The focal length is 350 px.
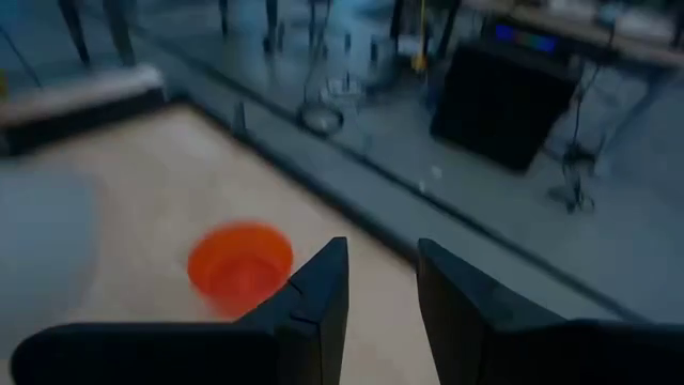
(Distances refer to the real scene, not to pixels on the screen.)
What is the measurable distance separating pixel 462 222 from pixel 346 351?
1378 millimetres

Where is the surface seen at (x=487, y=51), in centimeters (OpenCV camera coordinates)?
(74.4, -74.1, 179.9)

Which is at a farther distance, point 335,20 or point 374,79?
point 335,20

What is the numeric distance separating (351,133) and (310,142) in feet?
0.907

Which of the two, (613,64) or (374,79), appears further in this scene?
(374,79)

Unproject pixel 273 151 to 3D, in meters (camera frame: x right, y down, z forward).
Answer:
(-0.126, -0.076, 0.611)

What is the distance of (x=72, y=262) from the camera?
0.420 m

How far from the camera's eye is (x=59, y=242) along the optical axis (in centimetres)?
43.7

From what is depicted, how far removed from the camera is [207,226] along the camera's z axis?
48.9 centimetres

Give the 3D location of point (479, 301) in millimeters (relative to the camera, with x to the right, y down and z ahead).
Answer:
(25, 20, 65)

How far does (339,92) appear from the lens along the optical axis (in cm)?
246.5

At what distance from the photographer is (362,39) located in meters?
3.341

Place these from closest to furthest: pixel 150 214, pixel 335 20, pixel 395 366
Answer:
pixel 395 366 < pixel 150 214 < pixel 335 20

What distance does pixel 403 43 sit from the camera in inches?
113.44

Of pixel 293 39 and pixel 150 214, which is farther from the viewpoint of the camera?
pixel 293 39

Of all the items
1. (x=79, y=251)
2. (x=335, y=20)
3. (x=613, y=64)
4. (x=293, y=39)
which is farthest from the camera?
(x=335, y=20)

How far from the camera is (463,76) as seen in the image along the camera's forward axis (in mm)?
1927

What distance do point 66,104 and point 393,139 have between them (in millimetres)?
1687

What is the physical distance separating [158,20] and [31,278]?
346.7 centimetres

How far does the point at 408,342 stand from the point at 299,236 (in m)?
0.201

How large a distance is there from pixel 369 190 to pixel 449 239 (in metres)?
0.443

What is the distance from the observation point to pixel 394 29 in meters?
3.014

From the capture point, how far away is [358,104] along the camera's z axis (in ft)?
7.804
